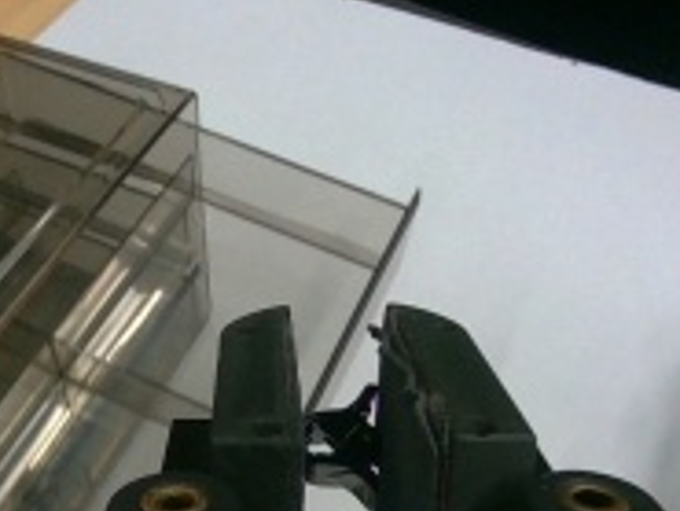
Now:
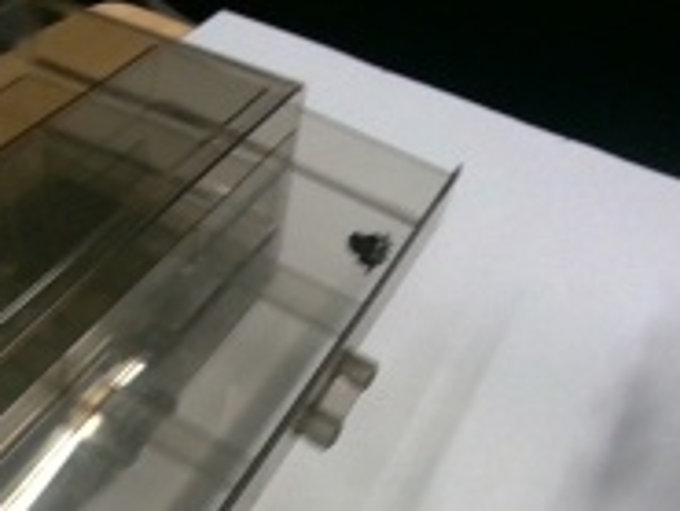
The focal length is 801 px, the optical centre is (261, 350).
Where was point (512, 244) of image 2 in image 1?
[517, 217]
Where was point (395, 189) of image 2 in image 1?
[342, 223]
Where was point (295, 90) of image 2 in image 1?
[187, 99]
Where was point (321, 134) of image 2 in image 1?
[233, 155]
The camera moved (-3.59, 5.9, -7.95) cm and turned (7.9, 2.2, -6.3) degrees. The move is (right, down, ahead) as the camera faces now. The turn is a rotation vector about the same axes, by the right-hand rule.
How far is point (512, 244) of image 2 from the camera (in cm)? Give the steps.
Same point in image 1: (517, 217)
Lens distortion: small
Corrected for the turn = (517, 217) rotated by (-7.9, -2.2, 6.3) degrees = (488, 356)
Shift in y = 356 - 244 = 112 px
Pixels from centre = 356 - 350 = 6 px
Depth = (focal length * move down - pixels from centre * move ahead) / shift = (801 * 5.9 - 6 * (-7.95)) / 112 = (4725.9 - (-47.7)) / 112 = 4773.6 / 112 = 42.6 cm
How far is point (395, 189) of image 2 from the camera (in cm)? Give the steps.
Same point in image 1: (342, 223)
Lens distortion: small
Corrected for the turn = (342, 223) rotated by (-7.9, -2.2, 6.3) degrees = (318, 342)
Shift in y = 342 - 189 = 153 px
Pixels from centre = 342 - 350 = -8 px
Depth = (focal length * move down - pixels from centre * move ahead) / shift = (801 * 5.9 - (-8) * (-7.95)) / 153 = (4725.9 - 63.6) / 153 = 4662.3 / 153 = 30.5 cm
